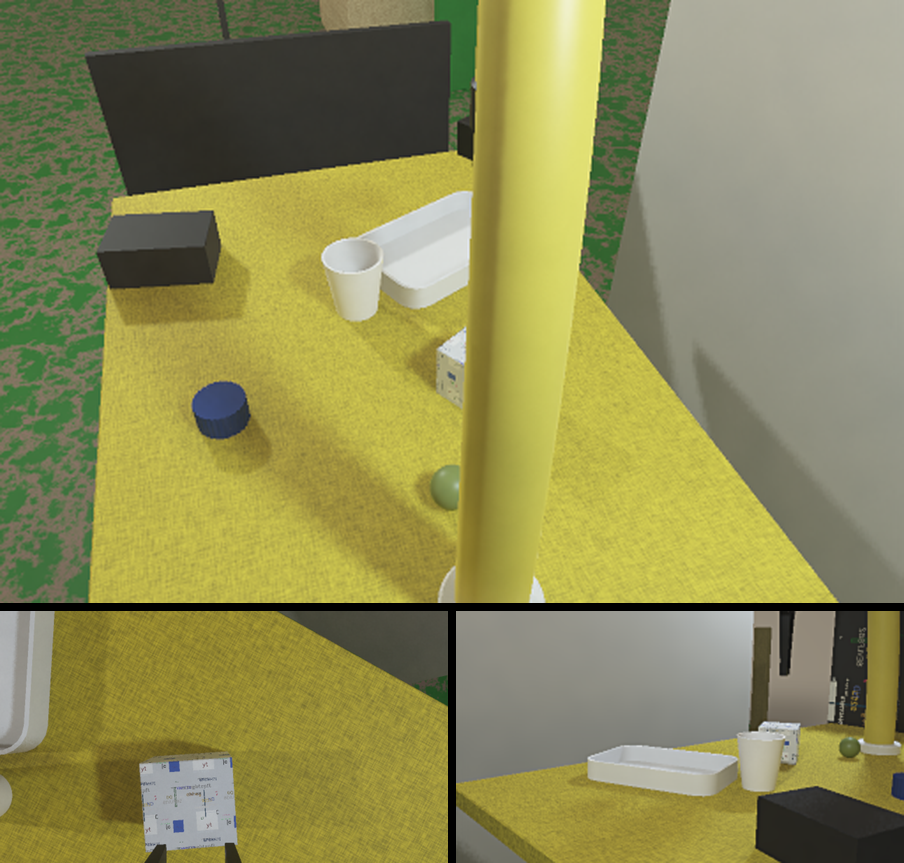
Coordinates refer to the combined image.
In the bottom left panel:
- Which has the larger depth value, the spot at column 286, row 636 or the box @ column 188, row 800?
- The spot at column 286, row 636
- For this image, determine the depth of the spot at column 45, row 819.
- 0.307 meters
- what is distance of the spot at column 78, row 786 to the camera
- 0.308 meters
